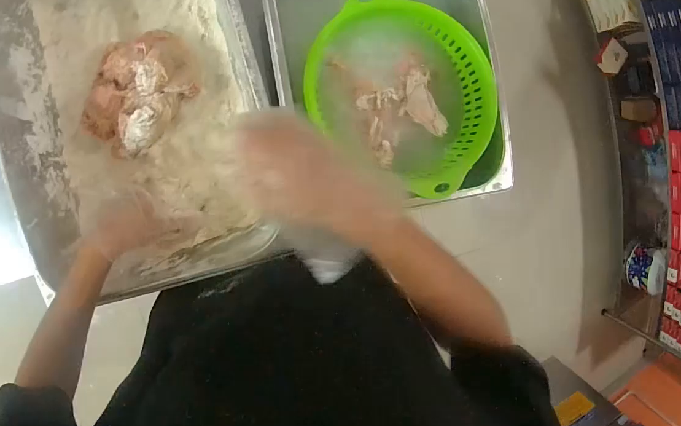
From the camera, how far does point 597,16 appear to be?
49.15 inches

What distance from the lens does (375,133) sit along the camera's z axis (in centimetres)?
44.5

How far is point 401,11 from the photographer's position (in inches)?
15.86

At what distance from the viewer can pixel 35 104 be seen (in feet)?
1.21

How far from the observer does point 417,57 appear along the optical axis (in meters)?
0.43

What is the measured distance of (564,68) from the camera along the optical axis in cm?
133.2

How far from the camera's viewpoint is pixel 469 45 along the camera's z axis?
1.326 feet

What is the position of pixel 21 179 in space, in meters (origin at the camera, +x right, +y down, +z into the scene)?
(-0.369, -0.039, 0.322)

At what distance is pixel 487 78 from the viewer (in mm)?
408

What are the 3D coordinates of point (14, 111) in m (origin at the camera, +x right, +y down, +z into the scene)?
(-0.398, -0.130, 0.323)

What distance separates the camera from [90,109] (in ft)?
1.37

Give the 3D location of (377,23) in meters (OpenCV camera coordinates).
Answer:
(0.051, -0.224, 0.409)

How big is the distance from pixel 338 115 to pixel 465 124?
0.17 metres
